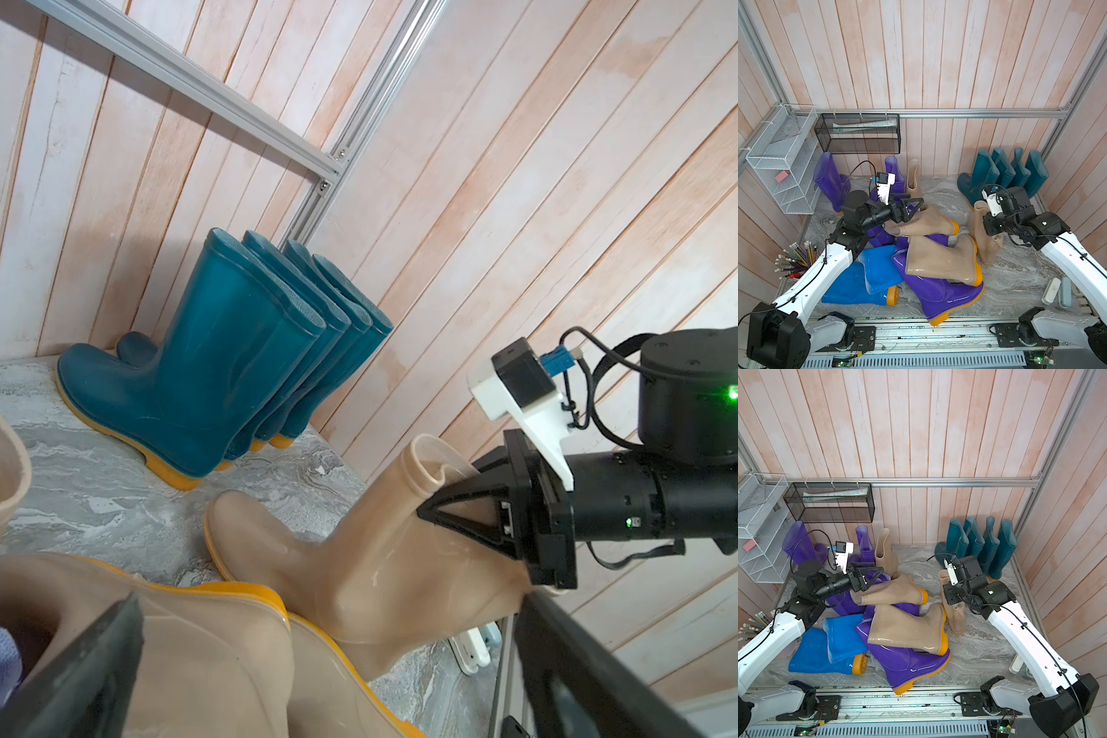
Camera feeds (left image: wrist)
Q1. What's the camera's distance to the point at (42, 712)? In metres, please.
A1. 0.058

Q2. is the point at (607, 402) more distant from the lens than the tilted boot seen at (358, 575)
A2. Yes

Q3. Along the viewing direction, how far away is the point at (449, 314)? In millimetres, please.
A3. 753

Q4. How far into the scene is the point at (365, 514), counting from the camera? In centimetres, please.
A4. 33.4

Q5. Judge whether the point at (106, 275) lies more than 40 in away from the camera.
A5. No

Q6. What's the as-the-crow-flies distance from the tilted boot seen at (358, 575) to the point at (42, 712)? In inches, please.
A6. 12.4

